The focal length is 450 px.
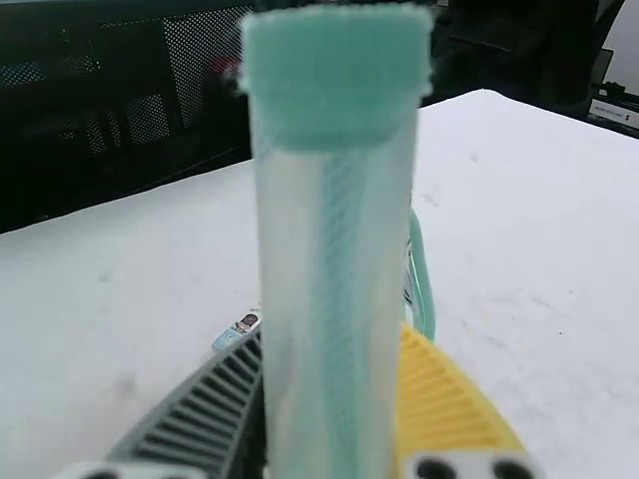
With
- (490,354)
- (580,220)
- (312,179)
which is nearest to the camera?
(312,179)

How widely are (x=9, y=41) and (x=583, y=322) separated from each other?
599 millimetres

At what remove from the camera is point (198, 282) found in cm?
38.4

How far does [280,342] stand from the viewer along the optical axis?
0.404ft

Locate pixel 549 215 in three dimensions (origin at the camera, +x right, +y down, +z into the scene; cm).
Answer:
(22.9, -2.4, 45.3)

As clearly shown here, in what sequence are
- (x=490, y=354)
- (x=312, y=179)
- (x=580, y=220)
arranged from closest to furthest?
(x=312, y=179) < (x=490, y=354) < (x=580, y=220)

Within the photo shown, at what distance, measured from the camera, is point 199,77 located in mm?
626

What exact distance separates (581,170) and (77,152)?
61.6 cm

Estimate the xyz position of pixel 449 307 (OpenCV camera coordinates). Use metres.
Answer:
(0.102, 0.055, 0.358)

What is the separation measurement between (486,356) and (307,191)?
0.26m

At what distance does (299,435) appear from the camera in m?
0.13

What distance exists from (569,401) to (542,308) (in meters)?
0.08

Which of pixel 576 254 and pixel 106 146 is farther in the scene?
pixel 106 146

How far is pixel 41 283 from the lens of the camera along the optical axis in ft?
1.27

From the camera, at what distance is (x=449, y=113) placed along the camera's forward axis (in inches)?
25.83

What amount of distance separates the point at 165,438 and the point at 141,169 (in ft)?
1.93

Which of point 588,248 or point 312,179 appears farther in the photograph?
point 588,248

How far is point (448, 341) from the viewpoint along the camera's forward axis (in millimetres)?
330

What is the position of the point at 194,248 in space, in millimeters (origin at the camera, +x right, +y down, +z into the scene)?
(-118, 9, 421)

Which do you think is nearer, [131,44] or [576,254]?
[576,254]

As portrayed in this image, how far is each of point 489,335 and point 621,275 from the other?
14.4cm

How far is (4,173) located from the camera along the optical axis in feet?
1.77

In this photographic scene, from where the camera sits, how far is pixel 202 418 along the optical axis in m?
0.13
